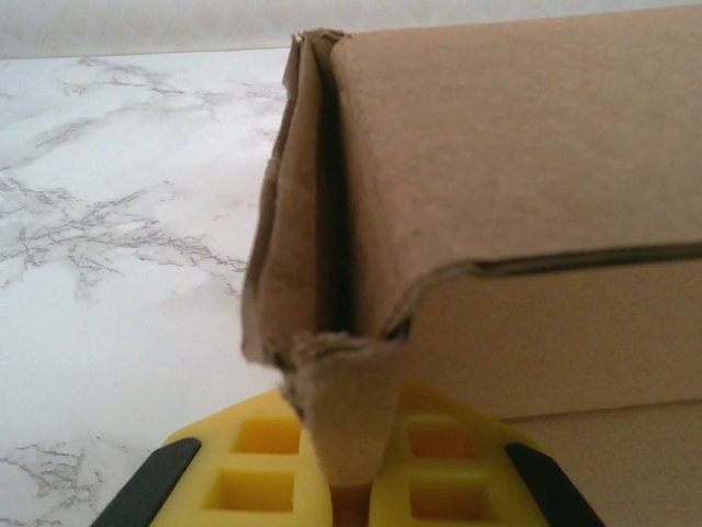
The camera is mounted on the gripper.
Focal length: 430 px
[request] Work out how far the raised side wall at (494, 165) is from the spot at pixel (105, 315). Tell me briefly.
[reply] Estimated: 23.3 cm.
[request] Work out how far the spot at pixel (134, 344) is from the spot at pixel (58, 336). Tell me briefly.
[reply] Estimated: 4.3 cm.
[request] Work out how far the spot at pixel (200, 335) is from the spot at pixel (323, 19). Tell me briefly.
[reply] Estimated: 30.6 cm.
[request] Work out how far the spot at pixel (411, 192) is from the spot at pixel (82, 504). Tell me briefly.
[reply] Estimated: 20.3 cm.
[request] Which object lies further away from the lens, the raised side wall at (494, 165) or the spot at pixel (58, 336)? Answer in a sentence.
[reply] The spot at pixel (58, 336) is the more distant one.
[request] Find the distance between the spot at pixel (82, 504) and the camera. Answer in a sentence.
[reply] The camera is 17.4 cm from the spot at pixel (82, 504).
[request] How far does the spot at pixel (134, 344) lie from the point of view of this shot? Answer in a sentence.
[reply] The depth is 21.5 cm.
